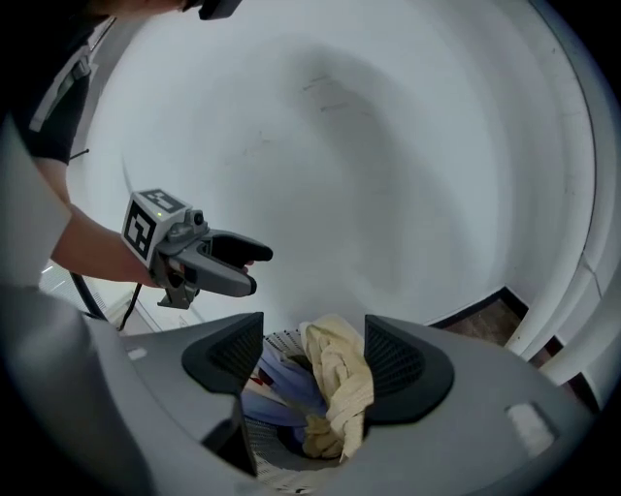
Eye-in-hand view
Input: hey which is further back, the spot at (420, 232) or the spot at (436, 323)
Output: The spot at (436, 323)
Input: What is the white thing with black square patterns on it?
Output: It is a block of printed visual markers, attached to a gripper.
Input: Estimate the distance from the camera to the spot at (365, 116). (Unit: inches)
Output: 11.0 inches
Input: Give the depth of the crumpled yellow cloth at (340, 378) relative to the camera. (Unit: inches)
Output: 8.9 inches
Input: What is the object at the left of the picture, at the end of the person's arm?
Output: It is a grey hand-held gripper with black-tipped jaws.
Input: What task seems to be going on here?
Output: Handling laundry from a basket
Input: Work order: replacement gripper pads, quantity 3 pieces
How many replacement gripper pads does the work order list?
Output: The work order lists 3 pieces.
Input: If you measured from the camera, would the spot at (353, 315) or the spot at (414, 330) be closer?
Output: The spot at (414, 330)
